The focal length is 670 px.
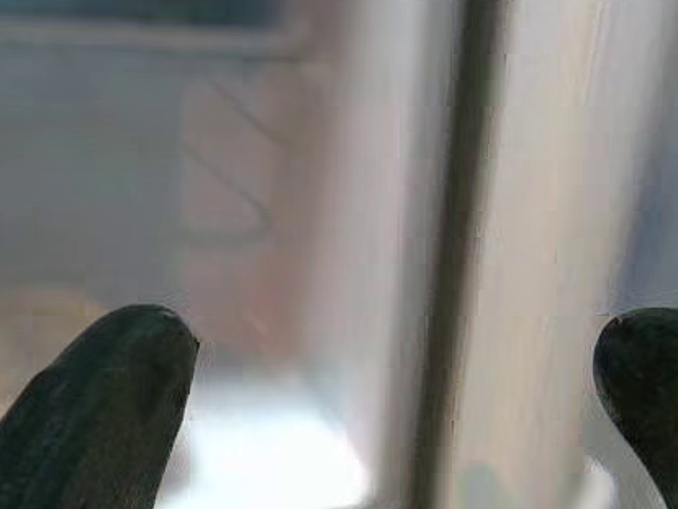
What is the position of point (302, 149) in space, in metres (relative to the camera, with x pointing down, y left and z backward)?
(-0.059, 0.020, -0.376)

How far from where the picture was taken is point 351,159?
1.011 ft

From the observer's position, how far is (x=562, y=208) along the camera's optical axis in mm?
177

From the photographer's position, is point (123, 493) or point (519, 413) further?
point (519, 413)

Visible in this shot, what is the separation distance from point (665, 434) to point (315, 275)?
0.288 m

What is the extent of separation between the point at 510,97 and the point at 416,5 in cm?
6.5

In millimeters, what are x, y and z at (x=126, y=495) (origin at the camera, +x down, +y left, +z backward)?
(28, 24, -74)

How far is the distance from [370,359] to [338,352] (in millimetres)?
44

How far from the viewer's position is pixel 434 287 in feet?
0.836

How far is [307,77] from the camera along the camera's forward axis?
35.3 centimetres

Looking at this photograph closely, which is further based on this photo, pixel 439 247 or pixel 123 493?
pixel 439 247

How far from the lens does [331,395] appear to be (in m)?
0.341

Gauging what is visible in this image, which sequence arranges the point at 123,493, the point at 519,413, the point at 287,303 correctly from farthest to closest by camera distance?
1. the point at 287,303
2. the point at 519,413
3. the point at 123,493

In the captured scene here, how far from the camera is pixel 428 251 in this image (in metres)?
0.251

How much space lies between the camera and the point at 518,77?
0.192 meters

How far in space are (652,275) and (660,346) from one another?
0.161 ft

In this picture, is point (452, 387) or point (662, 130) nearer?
point (662, 130)

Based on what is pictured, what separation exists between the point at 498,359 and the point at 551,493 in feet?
0.216

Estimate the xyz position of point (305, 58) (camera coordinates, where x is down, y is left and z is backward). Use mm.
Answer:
(-105, 18, -356)

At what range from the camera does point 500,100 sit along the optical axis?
0.201 meters

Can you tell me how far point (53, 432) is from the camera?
0.063 m

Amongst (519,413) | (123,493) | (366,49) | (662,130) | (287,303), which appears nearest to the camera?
(123,493)

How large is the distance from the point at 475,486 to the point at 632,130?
147mm
